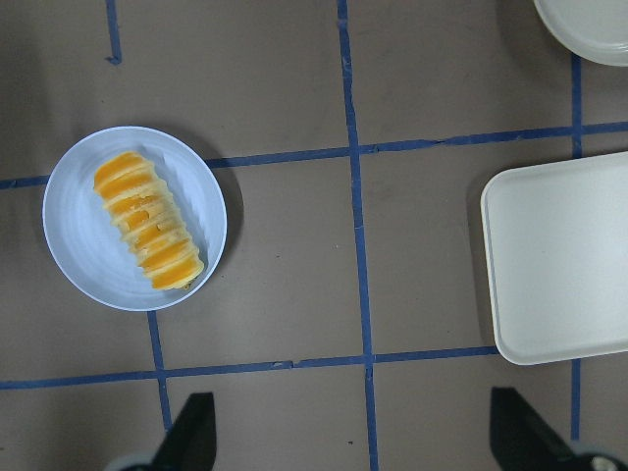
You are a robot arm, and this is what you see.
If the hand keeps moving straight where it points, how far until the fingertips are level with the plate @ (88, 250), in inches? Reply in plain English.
The fingertips would draw even with the plate @ (88, 250) after a forward move of 14.1 in.
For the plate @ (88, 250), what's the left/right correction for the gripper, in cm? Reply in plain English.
The side-to-side move that centers the gripper on the plate @ (88, 250) is 27.1 cm left.
